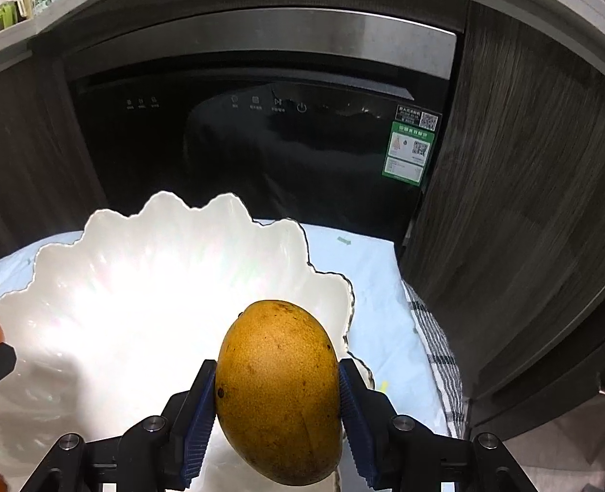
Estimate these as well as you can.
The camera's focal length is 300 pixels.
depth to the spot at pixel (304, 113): 0.308 m
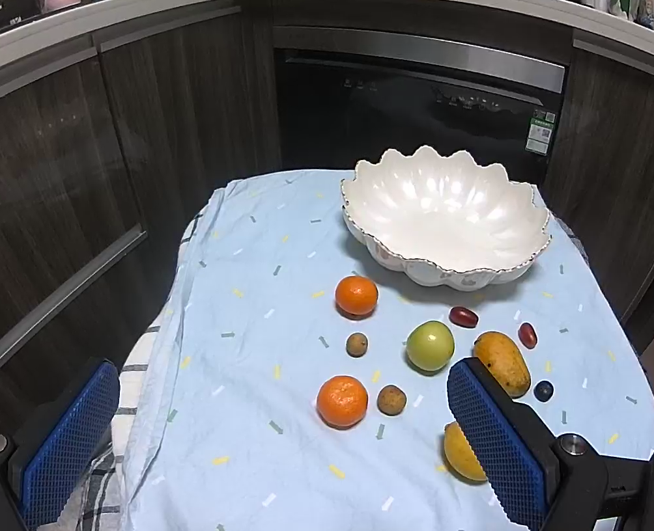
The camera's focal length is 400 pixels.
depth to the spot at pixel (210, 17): 0.618 m
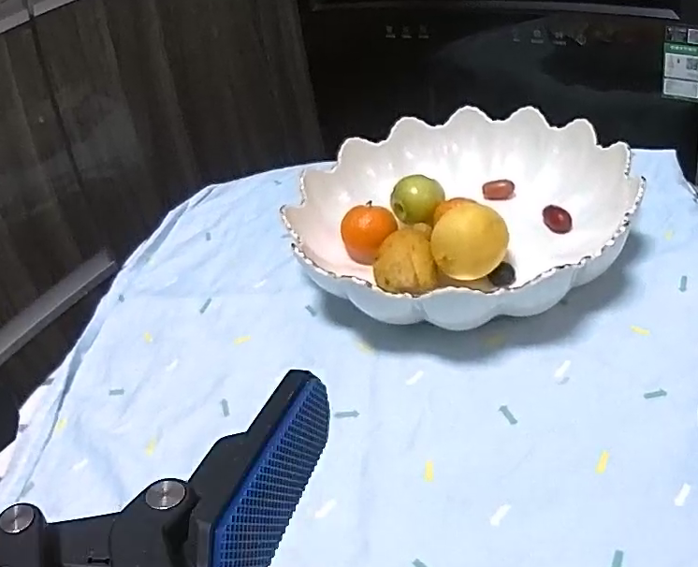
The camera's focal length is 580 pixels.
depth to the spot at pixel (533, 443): 0.312 m
